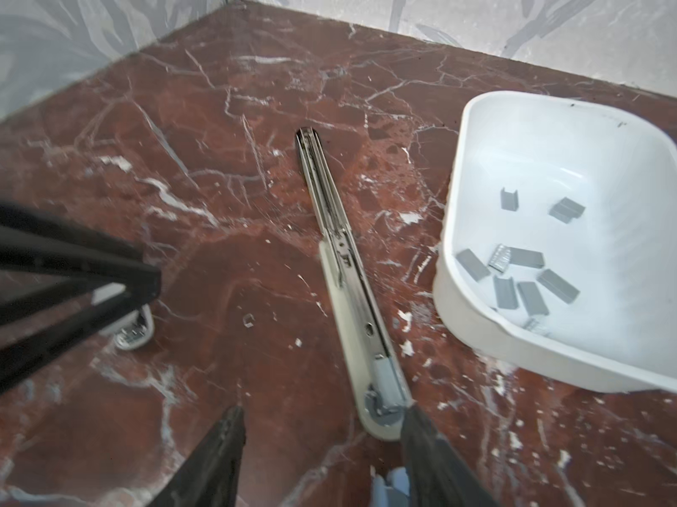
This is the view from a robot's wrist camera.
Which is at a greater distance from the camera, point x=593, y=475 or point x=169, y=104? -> point x=169, y=104
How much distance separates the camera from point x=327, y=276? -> 24.3 cm
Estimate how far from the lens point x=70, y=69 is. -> 45.7 cm
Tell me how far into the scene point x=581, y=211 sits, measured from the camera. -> 28.9 cm
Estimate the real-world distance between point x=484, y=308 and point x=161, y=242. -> 27.4 cm
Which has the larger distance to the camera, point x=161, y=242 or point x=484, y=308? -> point x=161, y=242
